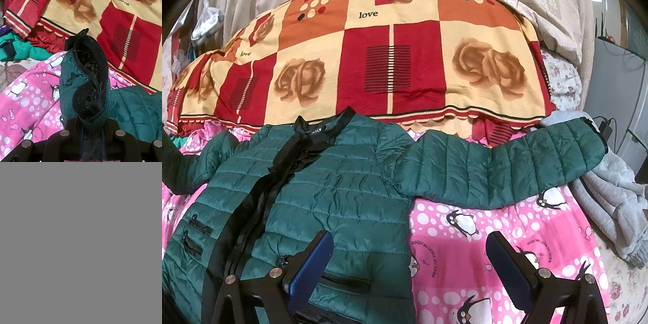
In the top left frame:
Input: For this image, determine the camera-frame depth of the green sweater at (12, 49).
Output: 11.8 inches
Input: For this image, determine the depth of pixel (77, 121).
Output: 3.4 inches
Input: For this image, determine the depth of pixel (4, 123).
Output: 8.2 inches
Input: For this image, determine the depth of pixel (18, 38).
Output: 13.3 inches
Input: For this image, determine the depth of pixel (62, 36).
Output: 14.1 inches
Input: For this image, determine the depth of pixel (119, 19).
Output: 17.5 inches
